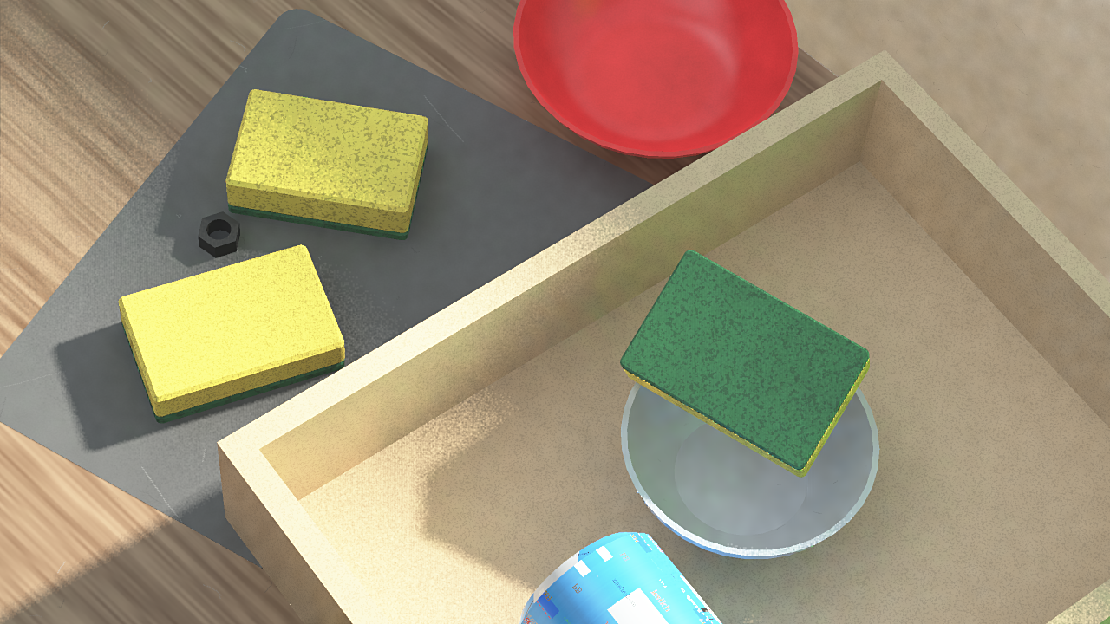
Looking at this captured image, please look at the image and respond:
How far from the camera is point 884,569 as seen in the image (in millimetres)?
1259

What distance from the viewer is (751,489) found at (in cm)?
127.4

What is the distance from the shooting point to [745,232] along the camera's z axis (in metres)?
1.356

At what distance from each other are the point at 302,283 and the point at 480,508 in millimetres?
145

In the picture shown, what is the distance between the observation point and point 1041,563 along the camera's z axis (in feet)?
4.153

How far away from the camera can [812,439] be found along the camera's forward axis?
1.208 meters

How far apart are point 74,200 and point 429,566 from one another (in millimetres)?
277

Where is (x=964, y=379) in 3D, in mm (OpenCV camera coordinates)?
(206, 34, 1318)

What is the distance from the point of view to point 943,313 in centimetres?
133.7

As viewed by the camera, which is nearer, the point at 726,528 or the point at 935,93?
the point at 726,528

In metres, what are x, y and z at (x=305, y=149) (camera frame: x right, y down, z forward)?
(-0.127, -0.083, 1.337)

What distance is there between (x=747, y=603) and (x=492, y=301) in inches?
7.41

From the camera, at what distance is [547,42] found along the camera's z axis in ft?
4.581

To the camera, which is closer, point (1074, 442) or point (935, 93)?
point (1074, 442)

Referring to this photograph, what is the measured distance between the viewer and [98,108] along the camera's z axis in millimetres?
1378

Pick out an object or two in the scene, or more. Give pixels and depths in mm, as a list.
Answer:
- bowl [657,68]: 1407 mm

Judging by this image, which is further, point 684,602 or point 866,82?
point 866,82

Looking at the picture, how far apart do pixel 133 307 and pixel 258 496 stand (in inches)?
6.11
